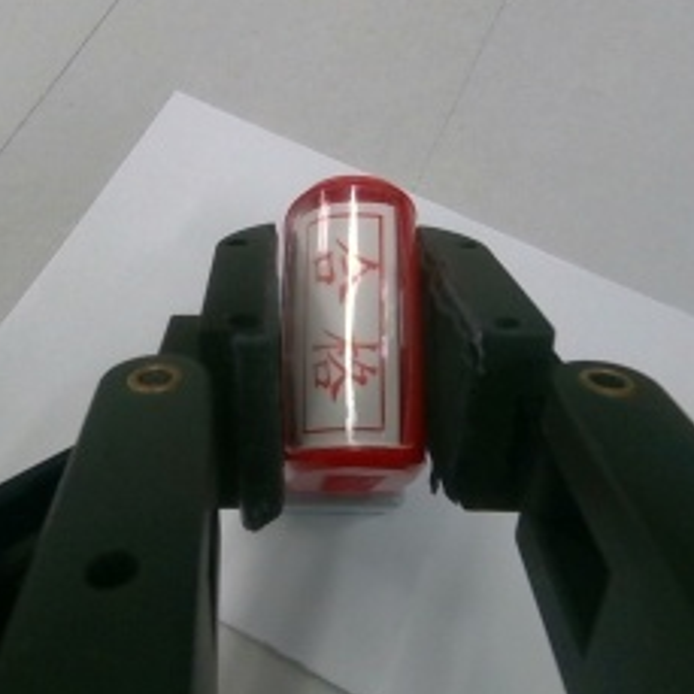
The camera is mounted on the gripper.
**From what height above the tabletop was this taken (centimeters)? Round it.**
13cm

